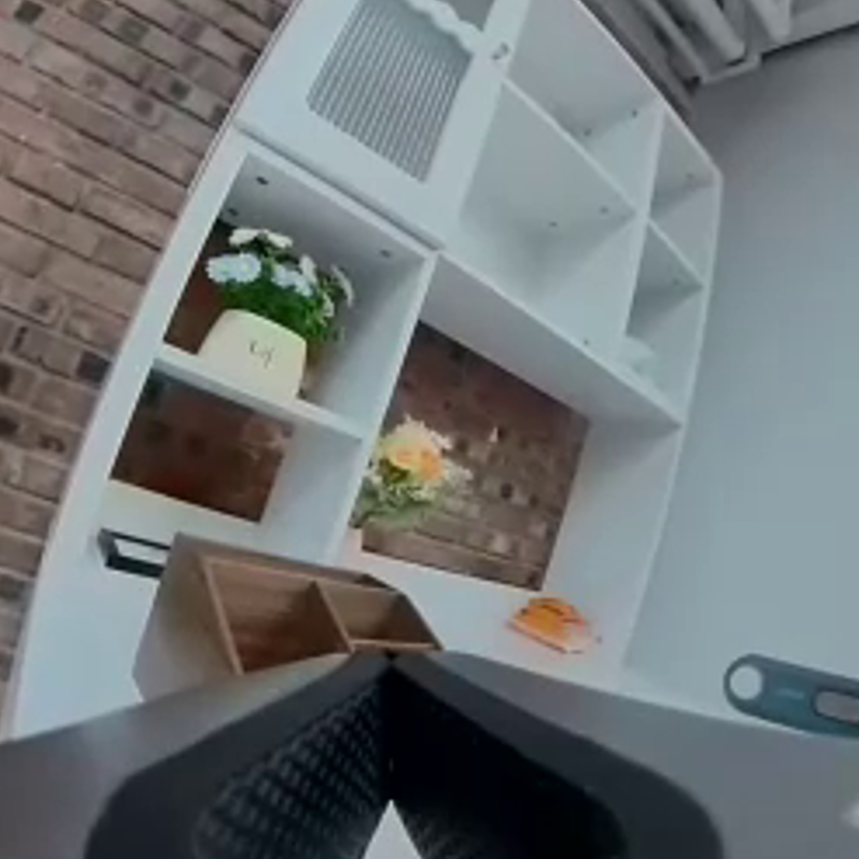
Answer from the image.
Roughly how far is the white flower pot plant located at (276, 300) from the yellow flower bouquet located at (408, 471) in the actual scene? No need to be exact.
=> approx 28 centimetres
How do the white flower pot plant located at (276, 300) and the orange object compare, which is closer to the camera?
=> Closer: the white flower pot plant
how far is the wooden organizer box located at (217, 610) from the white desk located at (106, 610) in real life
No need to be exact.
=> Roughly 23 centimetres.
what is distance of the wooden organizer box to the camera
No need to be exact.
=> It's 29 centimetres away.
